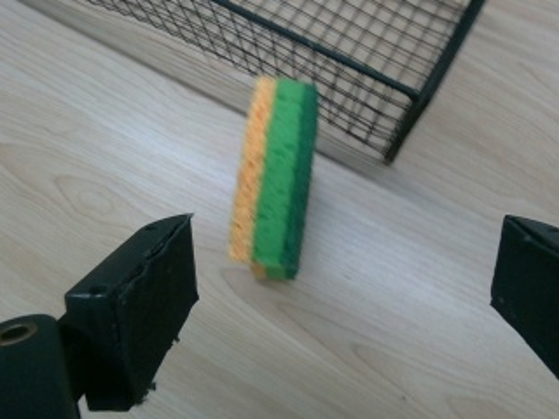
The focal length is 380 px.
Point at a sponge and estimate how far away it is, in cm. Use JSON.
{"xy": [271, 199], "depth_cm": 13.7}
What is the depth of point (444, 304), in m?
0.22
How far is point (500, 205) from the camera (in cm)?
23.8
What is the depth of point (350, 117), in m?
0.26
